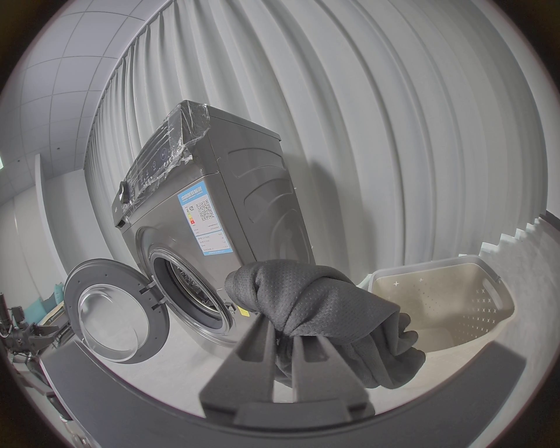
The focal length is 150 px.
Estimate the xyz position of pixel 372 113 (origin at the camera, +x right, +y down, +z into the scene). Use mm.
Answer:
(385, -463, 493)

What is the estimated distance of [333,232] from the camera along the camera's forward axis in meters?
0.760

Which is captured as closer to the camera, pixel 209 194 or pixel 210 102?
pixel 209 194

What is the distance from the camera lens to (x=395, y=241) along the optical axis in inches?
25.56

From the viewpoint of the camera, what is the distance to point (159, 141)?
0.620 feet

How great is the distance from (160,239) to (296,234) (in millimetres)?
382

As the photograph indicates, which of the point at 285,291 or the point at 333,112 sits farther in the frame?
the point at 333,112

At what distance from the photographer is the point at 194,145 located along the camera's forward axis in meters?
0.176

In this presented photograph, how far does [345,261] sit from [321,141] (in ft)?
1.996

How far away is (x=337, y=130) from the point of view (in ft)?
1.929

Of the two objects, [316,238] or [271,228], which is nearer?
[271,228]

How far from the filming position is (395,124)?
1.593 ft

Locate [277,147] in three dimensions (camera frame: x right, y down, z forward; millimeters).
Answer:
(-11, -253, 475)

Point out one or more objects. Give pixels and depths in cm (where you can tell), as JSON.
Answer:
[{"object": "beige basket", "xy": [495, 292]}, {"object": "cloth", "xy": [315, 303], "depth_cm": 6.8}]

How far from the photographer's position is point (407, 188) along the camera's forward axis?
1.860 feet

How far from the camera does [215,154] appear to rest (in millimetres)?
208

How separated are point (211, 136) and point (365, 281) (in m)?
0.993

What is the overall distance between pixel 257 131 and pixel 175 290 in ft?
2.052
